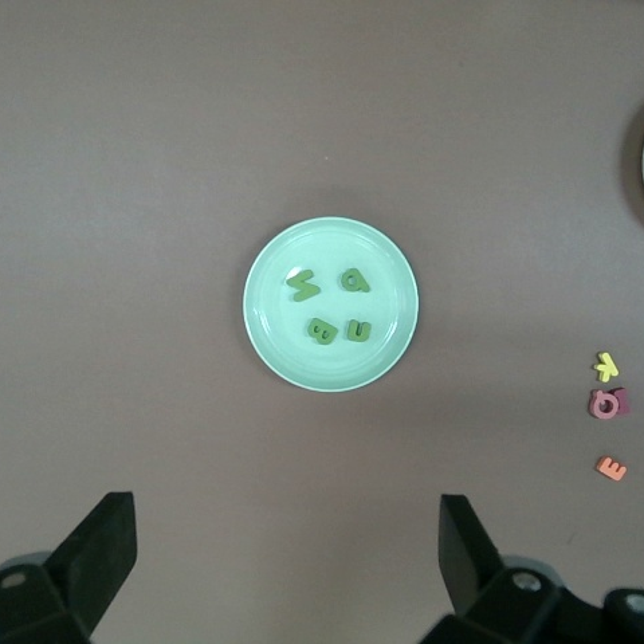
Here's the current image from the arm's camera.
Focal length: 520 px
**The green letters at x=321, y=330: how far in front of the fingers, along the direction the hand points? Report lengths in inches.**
Around 17.7 in to go.

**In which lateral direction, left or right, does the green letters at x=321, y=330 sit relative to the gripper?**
Should be right.

